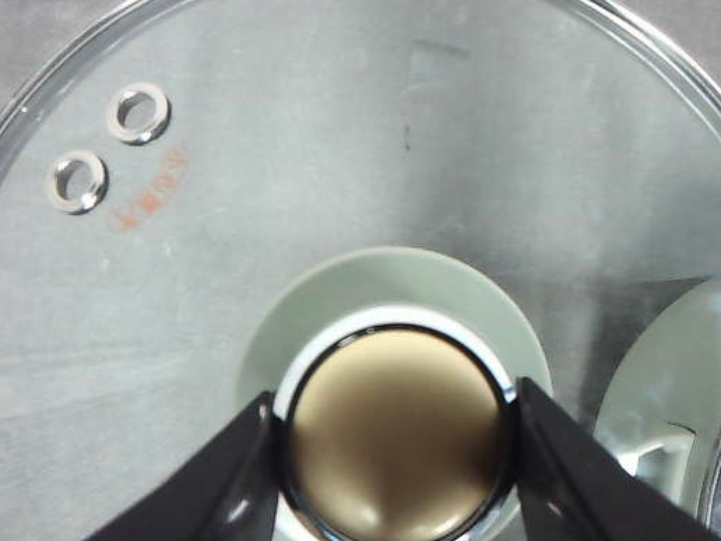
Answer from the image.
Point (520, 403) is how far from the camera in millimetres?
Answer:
114
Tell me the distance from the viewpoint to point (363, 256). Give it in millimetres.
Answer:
133
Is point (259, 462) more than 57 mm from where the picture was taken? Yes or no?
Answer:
yes
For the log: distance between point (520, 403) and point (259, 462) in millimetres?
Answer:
47
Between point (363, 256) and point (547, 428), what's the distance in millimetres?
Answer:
51
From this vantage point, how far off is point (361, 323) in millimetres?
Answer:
114
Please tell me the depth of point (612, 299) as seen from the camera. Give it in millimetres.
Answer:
377
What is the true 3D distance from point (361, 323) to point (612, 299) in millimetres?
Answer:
304
